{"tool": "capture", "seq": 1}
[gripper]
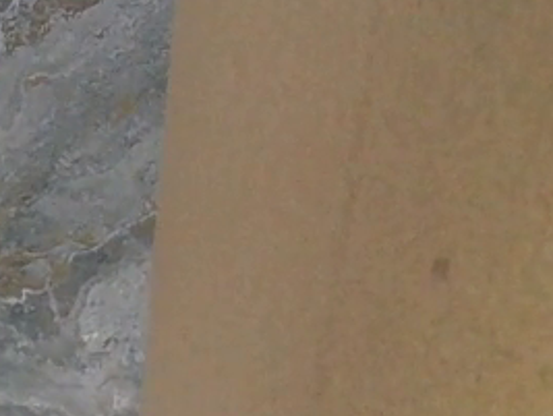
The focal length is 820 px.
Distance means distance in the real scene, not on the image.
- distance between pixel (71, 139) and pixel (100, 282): 53 mm.
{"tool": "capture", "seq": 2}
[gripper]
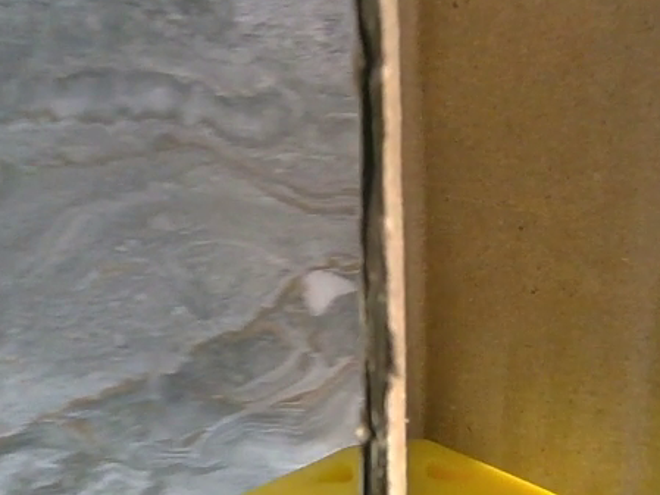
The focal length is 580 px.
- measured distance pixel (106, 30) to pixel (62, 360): 147 mm.
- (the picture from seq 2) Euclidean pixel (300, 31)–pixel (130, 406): 182 mm.
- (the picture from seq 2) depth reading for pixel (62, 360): 272 mm.
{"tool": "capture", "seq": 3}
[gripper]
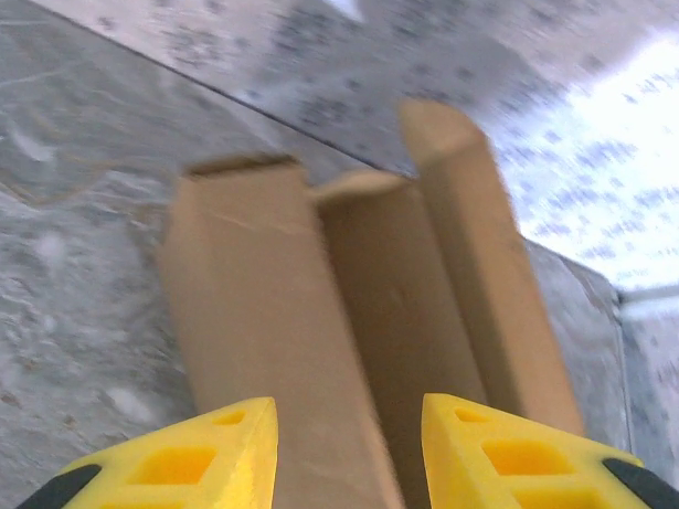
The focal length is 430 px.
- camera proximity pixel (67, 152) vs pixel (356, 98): Pixel (67, 152).
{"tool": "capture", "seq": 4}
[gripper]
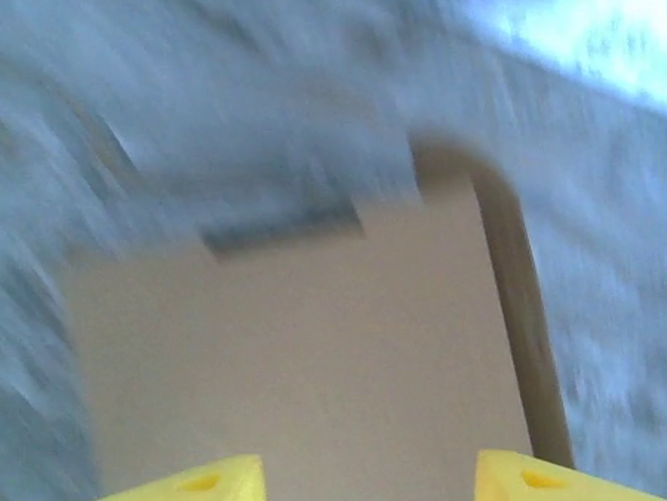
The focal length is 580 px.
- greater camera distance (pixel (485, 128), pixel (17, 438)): Pixel (485, 128).
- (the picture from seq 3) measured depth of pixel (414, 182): 274 mm.
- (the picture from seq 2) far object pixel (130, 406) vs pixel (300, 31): Pixel (130, 406).
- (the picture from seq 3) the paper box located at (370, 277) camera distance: 286 mm.
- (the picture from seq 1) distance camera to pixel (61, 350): 290 mm.
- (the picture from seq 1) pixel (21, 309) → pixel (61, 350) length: 22 mm.
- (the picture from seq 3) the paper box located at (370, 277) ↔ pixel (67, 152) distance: 221 mm.
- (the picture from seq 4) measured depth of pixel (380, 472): 229 mm.
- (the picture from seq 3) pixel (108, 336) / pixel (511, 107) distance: 348 mm.
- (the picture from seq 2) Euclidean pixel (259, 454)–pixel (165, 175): 132 mm.
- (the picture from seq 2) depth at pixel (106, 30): 246 mm.
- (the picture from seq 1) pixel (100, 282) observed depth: 288 mm.
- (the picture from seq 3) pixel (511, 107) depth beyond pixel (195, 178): 173 mm.
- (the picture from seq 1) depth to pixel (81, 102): 299 mm.
